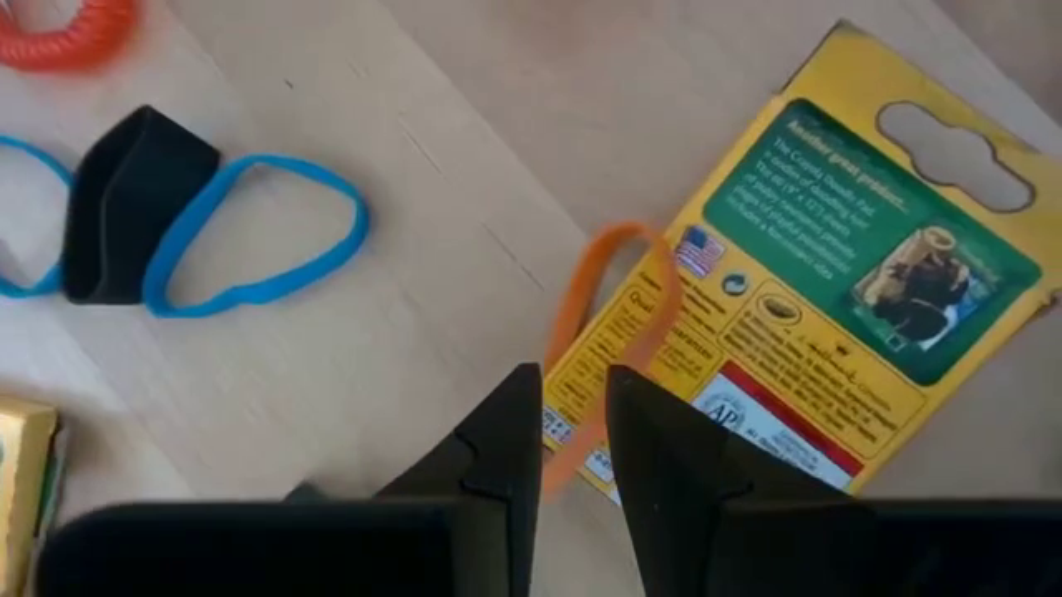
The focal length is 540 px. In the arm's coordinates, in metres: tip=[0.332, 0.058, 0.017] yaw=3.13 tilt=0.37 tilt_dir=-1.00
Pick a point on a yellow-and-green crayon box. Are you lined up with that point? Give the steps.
Yellow-and-green crayon box: pixel (830, 284)
Where the gripper would land: (590, 369)
Error right in the image ≈ 0.053 m
Error up in the image ≈ 0.021 m
Image right, in the arm's axes = (cos(yaw), sin(yaw)) = (cos(3.13), sin(3.13)) = (-1.000, 0.012)
Image up, in the arm's axes = (-sin(yaw), cos(yaw)) = (-0.012, -1.000)
Move = error right × image right + error up × image up = 0.053 × (-1.000, 0.012) + 0.021 × (-0.012, -1.000) = (-0.053, -0.020) m
Goal = tip + move = (0.332, 0.058) + (-0.053, -0.020) = (0.279, 0.038) m
Length of the move = √((-0.053)² + (-0.020)²) = 0.057 m
Lined up (within 0.02 m)? 0.057 ≥ 0.02, so no
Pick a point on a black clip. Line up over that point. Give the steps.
Black clip: pixel (123, 198)
Where the gripper would land: (590, 369)
Error right in the image ≈ -0.124 m
Error up in the image ≈ 0.044 m
Image right, in the arm's axes = (cos(yaw), sin(yaw)) = (cos(3.13), sin(3.13)) = (-1.000, 0.012)
Image up, in the arm's axes = (-sin(yaw), cos(yaw)) = (-0.012, -1.000)
Move = error right × image right + error up × image up = -0.124 × (-1.000, 0.012) + 0.044 × (-0.012, -1.000) = (0.123, -0.045) m
Goal = tip + move = (0.332, 0.058) + (0.123, -0.045) = (0.455, 0.013) m
Length of the move = √(0.123² + (-0.045)²) = 0.131 m
Lined up already (within 0.02 m)? 0.131 ≥ 0.02, so no
